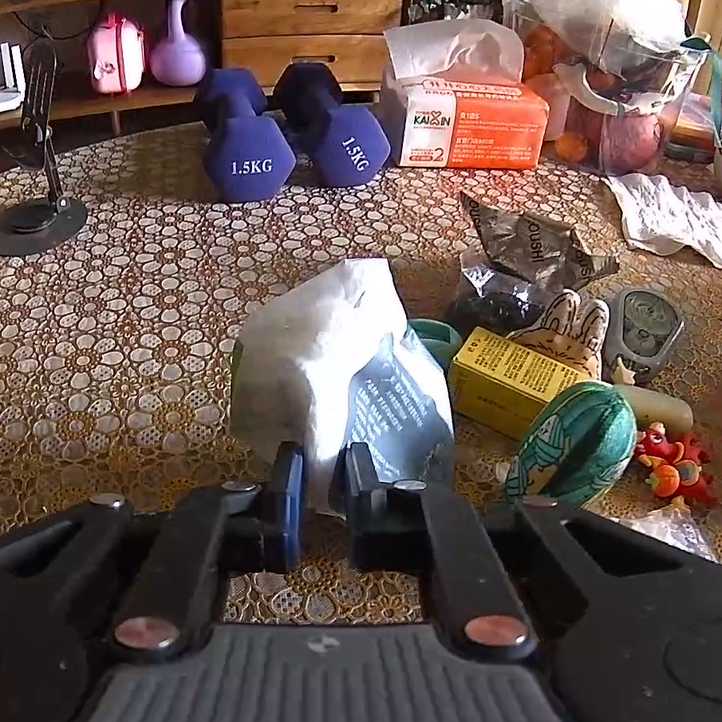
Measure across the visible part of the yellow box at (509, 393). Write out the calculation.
Physical span ≈ 4.2 cm
Edges: (494, 428), (529, 349)
Span in the image = √((529 - 494)² + (428 - 349)²) = 86 px
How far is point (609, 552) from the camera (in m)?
0.075
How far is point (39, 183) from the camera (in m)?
0.458
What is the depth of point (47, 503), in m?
0.235
